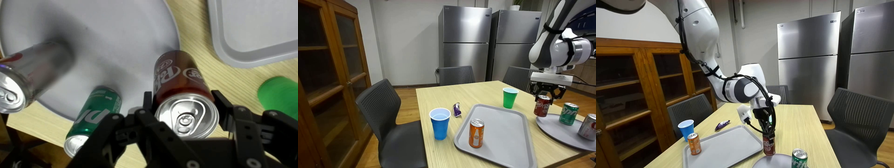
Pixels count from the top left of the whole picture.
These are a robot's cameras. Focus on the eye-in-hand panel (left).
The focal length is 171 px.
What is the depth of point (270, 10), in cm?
22.7
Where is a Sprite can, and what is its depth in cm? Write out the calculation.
Location: (100, 105)
Endpoints: (64, 141), (115, 91)
Size in pixels = sqrt((115 - 64)^2 + (141 - 91)^2) = 71 px
Physical size ≈ 10.7 cm
Depth = focal length * physical size / size in pixels = 171 * 10.7 / 71 = 25.8 cm
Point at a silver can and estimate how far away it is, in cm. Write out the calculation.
Location: (39, 67)
Endpoints: (23, 50), (41, 94)
Size in pixels = sqrt((41 - 23)^2 + (94 - 50)^2) = 48 px
Physical size ≈ 5.4 cm
Depth = focal length * physical size / size in pixels = 171 * 5.4 / 48 = 19.2 cm
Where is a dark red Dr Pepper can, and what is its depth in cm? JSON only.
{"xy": [177, 72], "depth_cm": 16.1}
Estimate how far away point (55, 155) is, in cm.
159.1
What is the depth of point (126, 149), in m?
0.359
